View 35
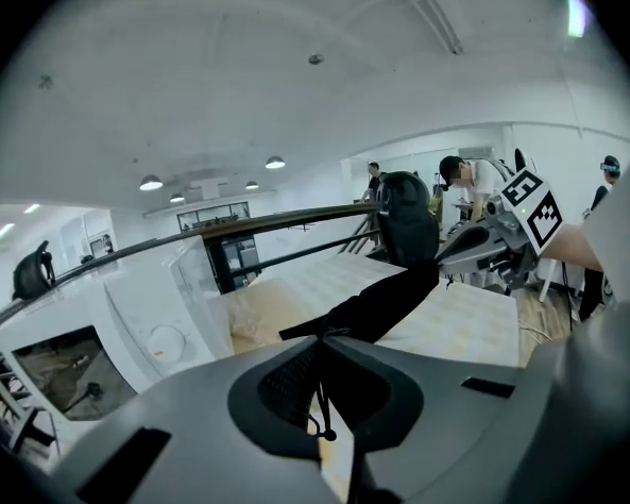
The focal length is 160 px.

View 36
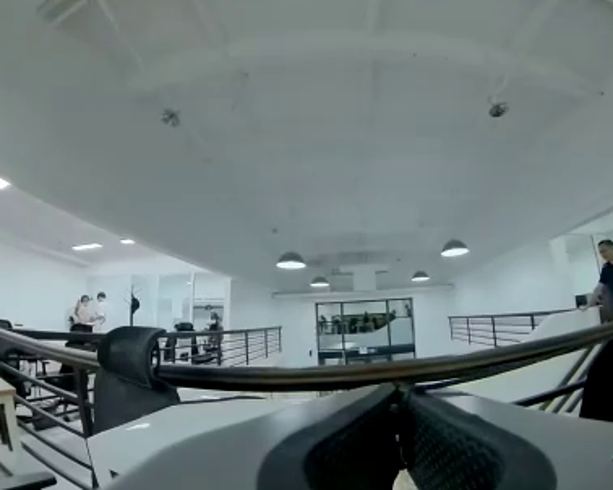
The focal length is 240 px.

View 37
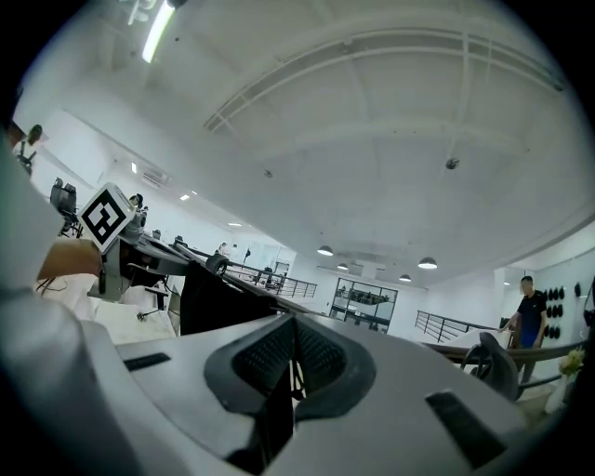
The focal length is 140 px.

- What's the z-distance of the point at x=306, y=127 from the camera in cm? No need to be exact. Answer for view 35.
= 367
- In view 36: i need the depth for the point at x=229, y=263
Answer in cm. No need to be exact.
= 509
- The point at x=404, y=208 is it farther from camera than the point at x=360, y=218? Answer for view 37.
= No.
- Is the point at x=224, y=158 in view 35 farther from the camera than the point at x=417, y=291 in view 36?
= No.
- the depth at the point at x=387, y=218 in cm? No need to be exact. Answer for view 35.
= 78
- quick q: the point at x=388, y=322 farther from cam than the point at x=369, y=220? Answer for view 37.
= Yes.
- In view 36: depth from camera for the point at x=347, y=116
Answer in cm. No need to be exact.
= 272
